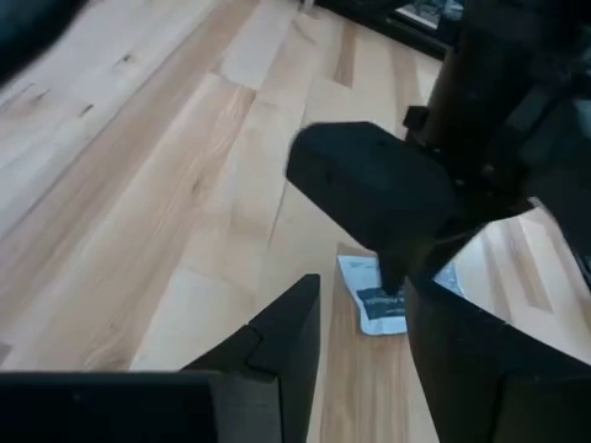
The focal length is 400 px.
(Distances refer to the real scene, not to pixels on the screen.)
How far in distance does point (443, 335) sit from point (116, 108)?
273 millimetres

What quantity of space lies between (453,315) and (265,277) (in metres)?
0.158

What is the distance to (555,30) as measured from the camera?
0.451 ft

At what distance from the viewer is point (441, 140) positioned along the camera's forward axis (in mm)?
172

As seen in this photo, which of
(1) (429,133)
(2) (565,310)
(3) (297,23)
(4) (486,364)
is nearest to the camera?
(4) (486,364)

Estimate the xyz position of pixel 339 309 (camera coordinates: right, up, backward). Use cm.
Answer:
(2.5, -5.0, -22.7)

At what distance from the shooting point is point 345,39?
1.692 feet

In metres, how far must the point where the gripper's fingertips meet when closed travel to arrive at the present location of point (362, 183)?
0.039

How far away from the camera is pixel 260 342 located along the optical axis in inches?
2.65

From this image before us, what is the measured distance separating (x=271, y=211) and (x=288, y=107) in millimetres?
133

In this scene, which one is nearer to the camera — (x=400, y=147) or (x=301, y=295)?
(x=301, y=295)

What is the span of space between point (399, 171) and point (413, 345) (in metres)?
0.066

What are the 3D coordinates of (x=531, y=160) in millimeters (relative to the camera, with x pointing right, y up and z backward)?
(97, 25, -156)

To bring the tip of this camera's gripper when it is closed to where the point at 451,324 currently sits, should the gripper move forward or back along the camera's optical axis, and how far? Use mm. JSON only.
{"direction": "back", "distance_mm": 35}

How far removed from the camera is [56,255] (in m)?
0.197

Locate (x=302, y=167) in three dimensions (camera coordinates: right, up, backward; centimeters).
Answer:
(0.3, 2.0, -14.9)

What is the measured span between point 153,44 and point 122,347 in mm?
275

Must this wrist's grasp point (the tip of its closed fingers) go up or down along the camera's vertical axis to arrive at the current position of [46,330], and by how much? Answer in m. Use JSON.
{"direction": "down", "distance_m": 0.025}

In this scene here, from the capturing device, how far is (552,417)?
45 millimetres

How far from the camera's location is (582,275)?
333 millimetres

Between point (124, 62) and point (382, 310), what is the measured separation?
271 mm

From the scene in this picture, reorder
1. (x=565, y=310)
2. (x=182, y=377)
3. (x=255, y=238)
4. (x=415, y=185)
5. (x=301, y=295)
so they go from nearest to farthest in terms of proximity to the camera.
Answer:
(x=182, y=377) < (x=301, y=295) < (x=415, y=185) < (x=255, y=238) < (x=565, y=310)

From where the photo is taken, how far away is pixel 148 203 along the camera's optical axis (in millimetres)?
236

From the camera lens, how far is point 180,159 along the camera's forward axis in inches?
10.58

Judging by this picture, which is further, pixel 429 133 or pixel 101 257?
pixel 101 257

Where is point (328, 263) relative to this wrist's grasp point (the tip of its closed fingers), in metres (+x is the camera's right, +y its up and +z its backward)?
(0.001, -0.006, -0.140)

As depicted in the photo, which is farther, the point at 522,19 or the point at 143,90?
the point at 143,90
